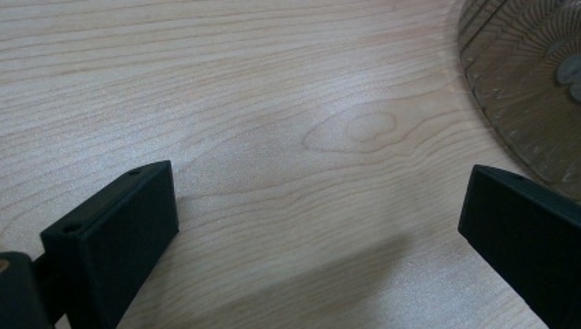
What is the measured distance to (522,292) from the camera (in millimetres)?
71

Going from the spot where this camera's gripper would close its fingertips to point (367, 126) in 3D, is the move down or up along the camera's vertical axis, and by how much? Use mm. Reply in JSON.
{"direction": "up", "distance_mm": 24}

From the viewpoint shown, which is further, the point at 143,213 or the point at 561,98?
the point at 561,98

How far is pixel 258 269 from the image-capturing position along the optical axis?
0.316 ft

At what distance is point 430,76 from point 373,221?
0.083m

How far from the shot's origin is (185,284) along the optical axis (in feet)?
0.298

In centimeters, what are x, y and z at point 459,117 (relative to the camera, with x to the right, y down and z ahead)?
(7.9, -2.2, 13.8)

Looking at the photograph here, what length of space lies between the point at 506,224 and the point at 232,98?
3.92 inches

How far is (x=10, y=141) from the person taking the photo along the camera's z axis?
9.8cm

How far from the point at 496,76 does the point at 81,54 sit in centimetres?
17.3

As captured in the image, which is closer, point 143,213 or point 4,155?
point 143,213

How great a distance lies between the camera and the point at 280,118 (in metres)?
0.120

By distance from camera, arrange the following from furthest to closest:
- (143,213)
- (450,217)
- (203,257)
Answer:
(450,217), (203,257), (143,213)

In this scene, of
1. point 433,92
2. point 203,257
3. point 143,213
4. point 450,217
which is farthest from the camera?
point 433,92

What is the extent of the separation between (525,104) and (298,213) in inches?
4.10

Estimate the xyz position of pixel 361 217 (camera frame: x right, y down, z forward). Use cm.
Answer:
(2.6, 1.9, 11.0)

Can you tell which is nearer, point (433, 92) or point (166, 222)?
point (166, 222)

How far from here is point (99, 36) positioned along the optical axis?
0.393ft

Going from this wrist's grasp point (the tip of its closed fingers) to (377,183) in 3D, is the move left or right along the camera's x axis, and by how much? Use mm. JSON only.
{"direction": "right", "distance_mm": 25}

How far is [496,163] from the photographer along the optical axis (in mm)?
131

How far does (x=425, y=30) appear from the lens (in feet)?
0.519

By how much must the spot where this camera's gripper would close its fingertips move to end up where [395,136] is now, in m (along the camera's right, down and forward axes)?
(0.035, -0.020, 0.014)

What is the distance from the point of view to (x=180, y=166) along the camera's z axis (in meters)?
0.105

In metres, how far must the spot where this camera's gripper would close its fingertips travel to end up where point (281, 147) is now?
0.019

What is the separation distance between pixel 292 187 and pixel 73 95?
0.087 metres

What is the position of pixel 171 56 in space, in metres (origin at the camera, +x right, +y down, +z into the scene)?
(-0.049, -0.045, 0.122)
